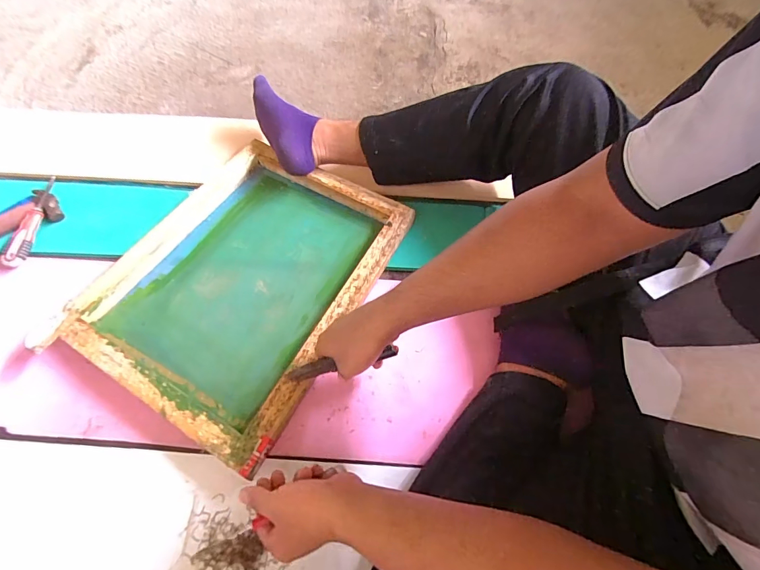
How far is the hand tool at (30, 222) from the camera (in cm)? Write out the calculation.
Edges: (55, 176), (7, 267)
Actual size across the view ≈ 18.4 cm
Apparent size = √((55 - 7)² + (267 - 176)²) = 103 px
Focal length ≈ 390 px
Depth = focal length · actual size / apparent size = 390 · 18.4 / 103 = 69.7 cm
